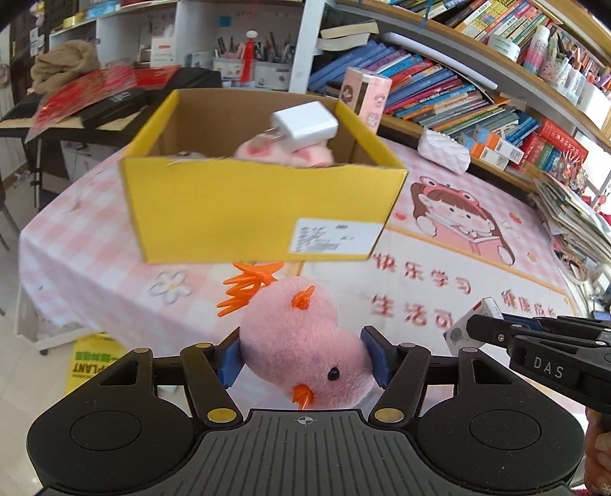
1. From the camera's viewpoint, is the pink chick seen at (301, 343) closer in than the yellow box seen at (259, 213)? True or false?
true
2. Using depth, how far is the table seen at (438, 267) from the white charger seen at (305, 124)?
23 centimetres
3. What distance is the table seen at (438, 267) from the camera at?
33 centimetres
4. camera to the point at (143, 203) distance pls
20 centimetres
5. Please report the distance between the lens and the point at (456, 268).
34 centimetres
